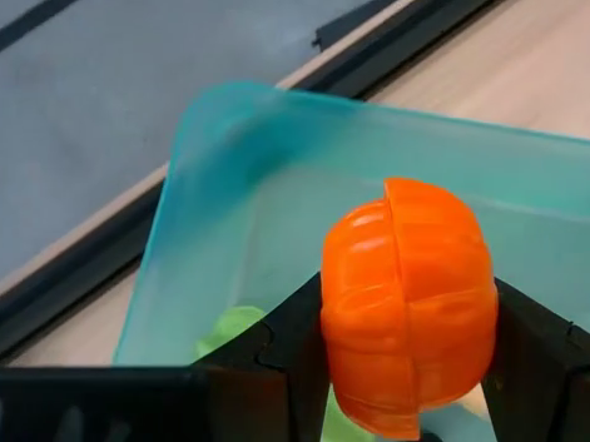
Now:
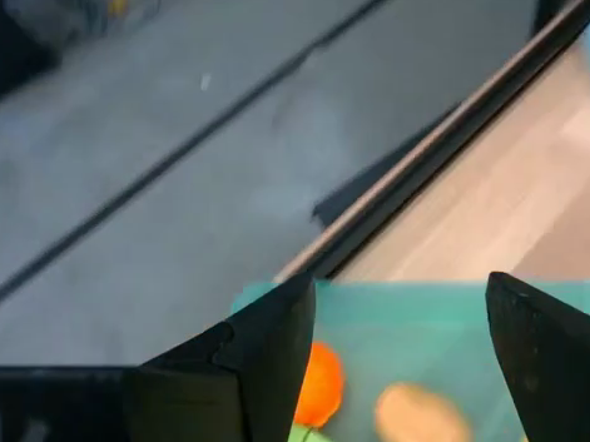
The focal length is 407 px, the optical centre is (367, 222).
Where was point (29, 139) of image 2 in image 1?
out of view
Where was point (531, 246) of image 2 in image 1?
out of view
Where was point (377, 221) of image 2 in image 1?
[439, 26]
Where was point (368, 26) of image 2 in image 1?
out of view
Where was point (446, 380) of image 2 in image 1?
hidden
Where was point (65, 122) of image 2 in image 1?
out of view
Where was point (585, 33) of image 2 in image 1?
out of view
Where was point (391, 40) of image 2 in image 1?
out of view
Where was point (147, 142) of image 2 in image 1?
out of view
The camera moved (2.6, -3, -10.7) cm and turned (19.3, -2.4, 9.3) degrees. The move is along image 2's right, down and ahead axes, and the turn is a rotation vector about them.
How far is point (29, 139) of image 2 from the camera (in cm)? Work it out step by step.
Same point in image 1: out of view, so can't triangulate
Depth ~ 181.1 cm
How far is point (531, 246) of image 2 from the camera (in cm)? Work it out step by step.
Same point in image 1: out of view, so can't triangulate
Depth ~ 31.1 cm
